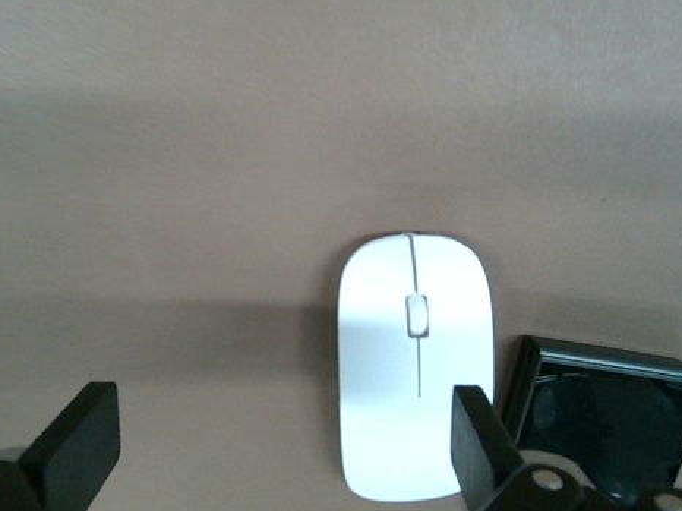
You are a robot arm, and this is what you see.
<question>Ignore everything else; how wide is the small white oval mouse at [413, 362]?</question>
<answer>0.055 m</answer>
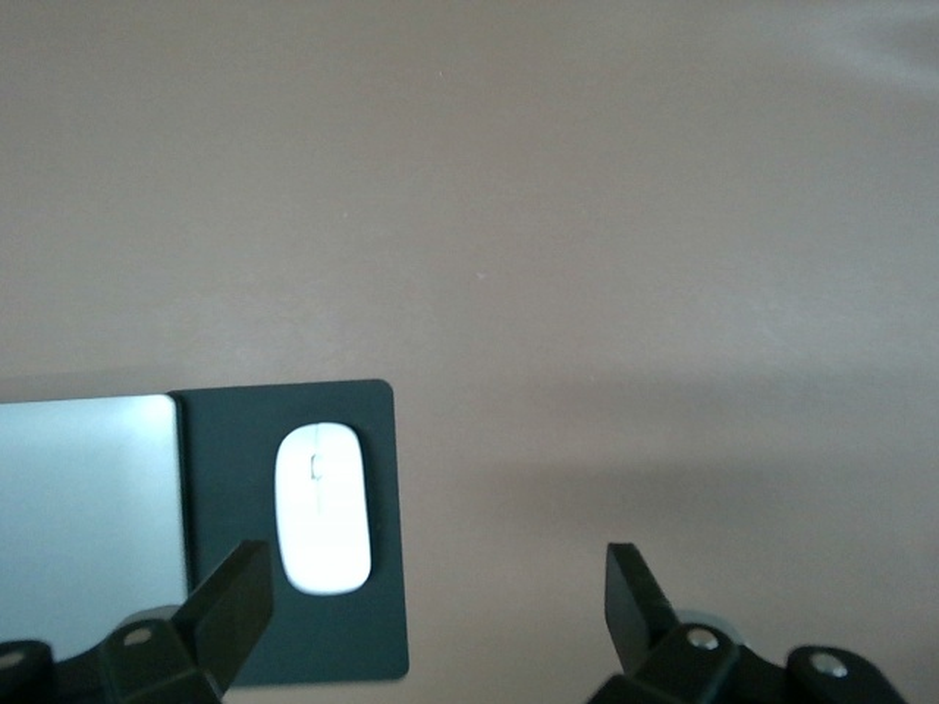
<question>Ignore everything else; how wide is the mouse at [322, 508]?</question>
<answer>0.060 m</answer>
